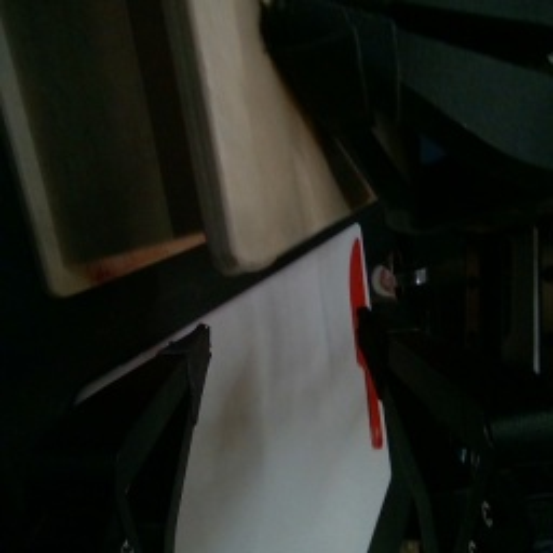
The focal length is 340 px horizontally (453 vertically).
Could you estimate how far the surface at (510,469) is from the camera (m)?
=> Around 0.071 metres.
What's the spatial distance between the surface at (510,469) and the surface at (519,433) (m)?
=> Around 0.006 metres.
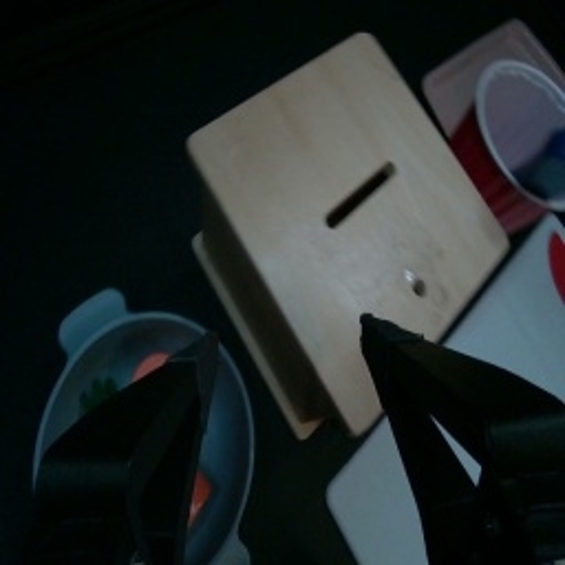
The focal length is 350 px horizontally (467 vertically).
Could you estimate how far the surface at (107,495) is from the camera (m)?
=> Around 0.069 metres.
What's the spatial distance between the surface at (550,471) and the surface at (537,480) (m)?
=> Around 0.003 metres.
